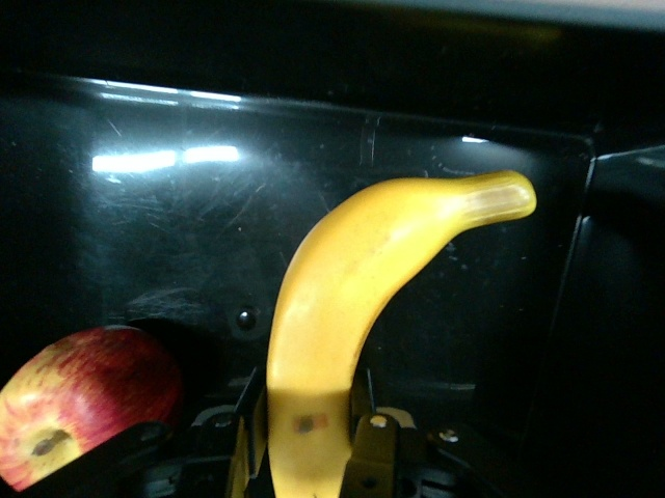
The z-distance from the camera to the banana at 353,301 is 12.0 cm.
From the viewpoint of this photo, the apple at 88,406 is 15.2 cm away.
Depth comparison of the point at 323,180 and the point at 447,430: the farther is the point at 323,180.
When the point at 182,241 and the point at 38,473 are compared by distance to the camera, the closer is the point at 38,473.
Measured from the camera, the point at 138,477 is 10.2 cm away.
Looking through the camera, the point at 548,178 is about 18.0 cm away.
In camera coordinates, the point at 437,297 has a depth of 19.5 cm.
